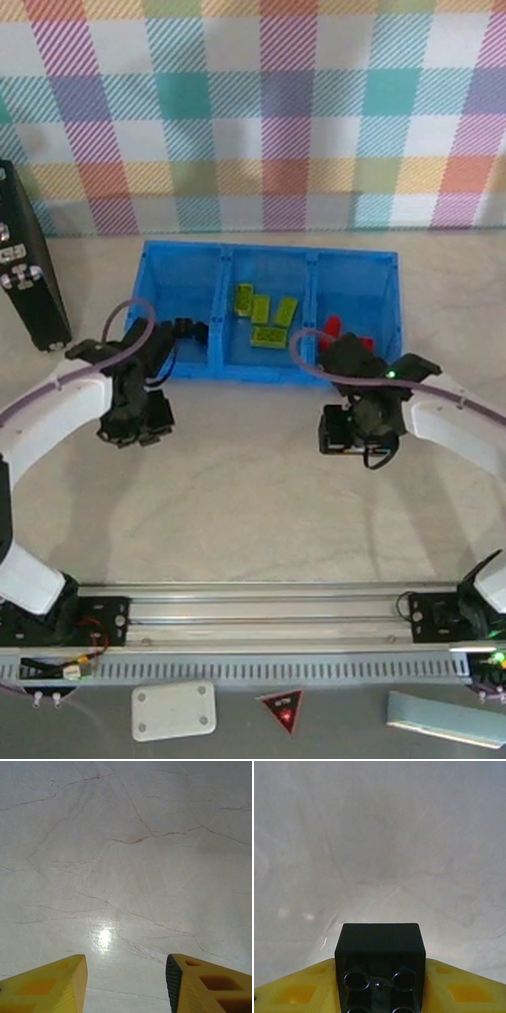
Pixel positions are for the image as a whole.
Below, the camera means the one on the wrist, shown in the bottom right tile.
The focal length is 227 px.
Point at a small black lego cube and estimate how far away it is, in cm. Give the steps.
Location: (380, 971)
Opposite edges: (336, 973), (424, 973)
Size in the image = 424 − 336 = 88 px
True size ≈ 3.1 cm
Depth = focal length × true size / size in the image = 227 × 3.1 / 88 = 8.0 cm
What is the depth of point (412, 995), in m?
0.081
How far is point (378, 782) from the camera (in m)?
0.131
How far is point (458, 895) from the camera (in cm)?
15.5
